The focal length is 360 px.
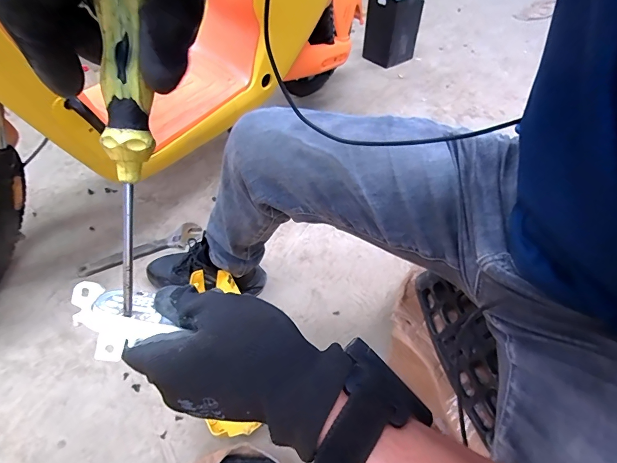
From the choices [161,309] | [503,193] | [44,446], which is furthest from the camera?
[44,446]

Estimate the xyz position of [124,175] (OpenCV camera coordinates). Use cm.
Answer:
(-10.5, -3.2, 20.8)

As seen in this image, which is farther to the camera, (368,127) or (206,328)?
(368,127)

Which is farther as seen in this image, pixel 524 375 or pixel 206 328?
pixel 524 375

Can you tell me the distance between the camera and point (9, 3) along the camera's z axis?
0.154 metres

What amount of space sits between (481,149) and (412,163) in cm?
7.8

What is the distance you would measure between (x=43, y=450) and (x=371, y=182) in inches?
28.00

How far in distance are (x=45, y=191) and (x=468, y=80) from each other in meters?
1.629

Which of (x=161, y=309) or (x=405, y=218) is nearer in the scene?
(x=161, y=309)

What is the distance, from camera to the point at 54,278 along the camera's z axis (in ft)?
2.839

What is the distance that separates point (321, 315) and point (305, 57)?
2.646 feet

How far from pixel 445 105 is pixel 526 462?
1343mm

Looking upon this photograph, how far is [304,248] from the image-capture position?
94.8 centimetres

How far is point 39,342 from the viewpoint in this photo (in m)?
0.765

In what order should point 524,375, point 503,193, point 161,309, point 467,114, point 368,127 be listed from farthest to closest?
point 467,114, point 368,127, point 503,193, point 524,375, point 161,309

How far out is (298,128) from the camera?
17.32 inches

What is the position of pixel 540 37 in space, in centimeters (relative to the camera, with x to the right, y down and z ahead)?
(108.2, -90.2, 170.0)

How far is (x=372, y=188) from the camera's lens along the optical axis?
1.447ft

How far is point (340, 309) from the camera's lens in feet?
2.696

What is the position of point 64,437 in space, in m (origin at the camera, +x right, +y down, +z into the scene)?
(-0.431, 0.364, 0.644)

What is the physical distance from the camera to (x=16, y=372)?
72.8 centimetres

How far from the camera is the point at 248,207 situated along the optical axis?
56.7cm

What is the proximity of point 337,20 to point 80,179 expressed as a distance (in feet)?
3.186
